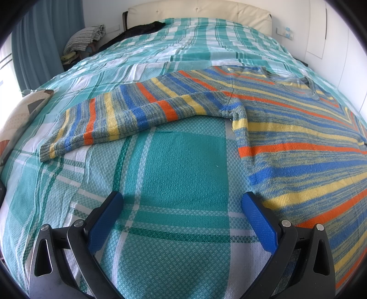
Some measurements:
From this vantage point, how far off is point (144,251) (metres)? Approximately 0.074 metres.
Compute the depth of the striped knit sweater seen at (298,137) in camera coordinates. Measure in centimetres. That's 11.5 centimetres.
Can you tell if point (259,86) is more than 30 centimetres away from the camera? No
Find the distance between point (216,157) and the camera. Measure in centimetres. The camera is 11.5 centimetres from point (216,157).
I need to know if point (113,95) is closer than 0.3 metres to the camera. Yes
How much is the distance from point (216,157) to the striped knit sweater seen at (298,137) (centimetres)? About 10.2 centimetres, straight-line.
